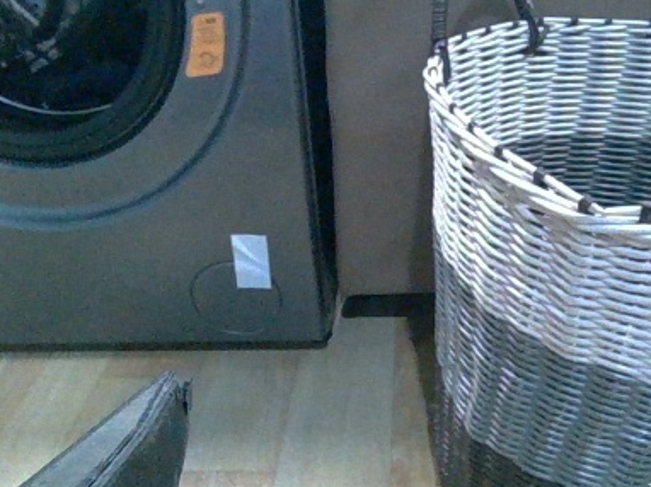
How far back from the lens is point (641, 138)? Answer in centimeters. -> 69.1 centimeters
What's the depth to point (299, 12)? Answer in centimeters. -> 66.0 centimeters
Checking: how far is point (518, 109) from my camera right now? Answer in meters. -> 0.678 meters
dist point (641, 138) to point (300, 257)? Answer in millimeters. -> 402 millimeters
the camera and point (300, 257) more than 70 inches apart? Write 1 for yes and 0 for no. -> 0
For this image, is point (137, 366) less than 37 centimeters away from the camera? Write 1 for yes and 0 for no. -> 0
